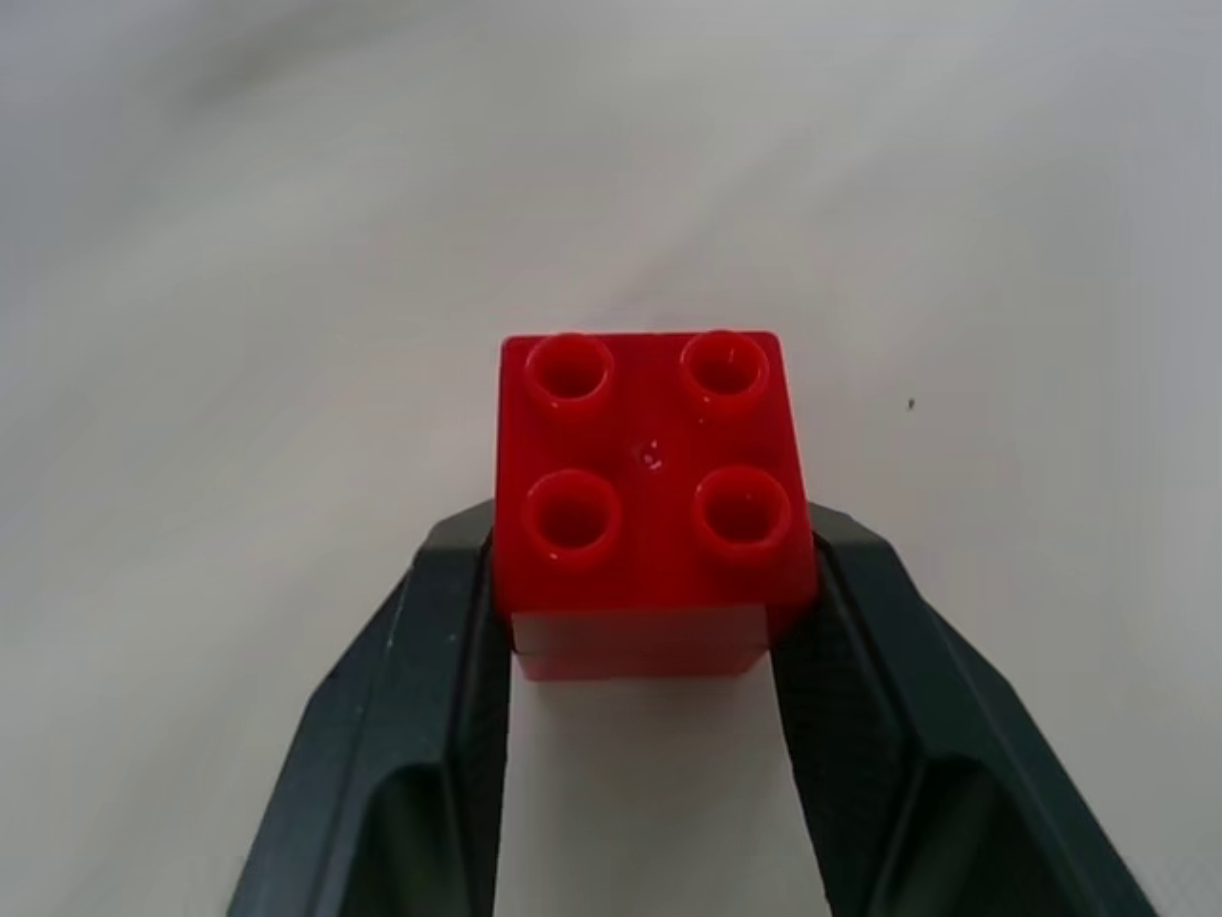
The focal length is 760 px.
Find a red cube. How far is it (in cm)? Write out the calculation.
Pixel: (655, 545)
Edges: (498, 506), (805, 502)
Span in the image = sqrt((805 - 498)^2 + (506 - 502)^2) = 307 px
Actual span: about 3.0 cm
Depth = focal length * actual span / span in the image = 760 * 3.0 / 307 = 7.4 cm
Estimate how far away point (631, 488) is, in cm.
7.5
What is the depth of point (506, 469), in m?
0.077
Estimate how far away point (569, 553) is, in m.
0.070
